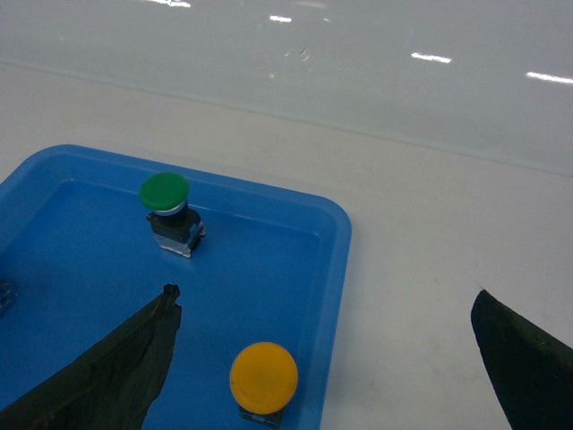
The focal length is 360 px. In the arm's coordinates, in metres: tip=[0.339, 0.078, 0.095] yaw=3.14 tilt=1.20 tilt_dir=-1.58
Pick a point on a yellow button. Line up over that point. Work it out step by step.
Yellow button: at (262, 376)
Spot straight below the gripper: (301, 422)
Error right in the picture ≈ -0.023 m
Error up in the picture ≈ 0.014 m
Picture right, in the arm's axes = (cos(yaw), sin(yaw)) = (cos(3.14), sin(3.14)) = (-1.000, 0.002)
Picture up, in the arm's axes = (-sin(yaw), cos(yaw)) = (-0.002, -1.000)
Move = error right × picture right + error up × picture up = -0.023 × (-1.000, 0.002) + 0.014 × (-0.002, -1.000) = (0.023, -0.014) m
New position = tip + move = (0.339, 0.078) + (0.023, -0.014) = (0.362, 0.064) m
Length of the move = √(0.023² + (-0.014)²) = 0.027 m
Lined up to begin with (within 0.02 m)? 0.027 ≥ 0.02, so no
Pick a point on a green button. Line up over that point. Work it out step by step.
Green button: at (165, 191)
Spot straight below the gripper: (301, 422)
Error right in the picture ≈ -0.107 m
Error up in the picture ≈ 0.145 m
Picture right, in the arm's axes = (cos(yaw), sin(yaw)) = (cos(3.14), sin(3.14)) = (-1.000, 0.002)
Picture up, in the arm's axes = (-sin(yaw), cos(yaw)) = (-0.002, -1.000)
Move = error right × picture right + error up × picture up = -0.107 × (-1.000, 0.002) + 0.145 × (-0.002, -1.000) = (0.107, -0.145) m
New position = tip + move = (0.339, 0.078) + (0.107, -0.145) = (0.446, -0.067) m
Length of the move = √(0.107² + (-0.145)²) = 0.180 m
Lined up to begin with (within 0.02 m)? 0.180 ≥ 0.02, so no
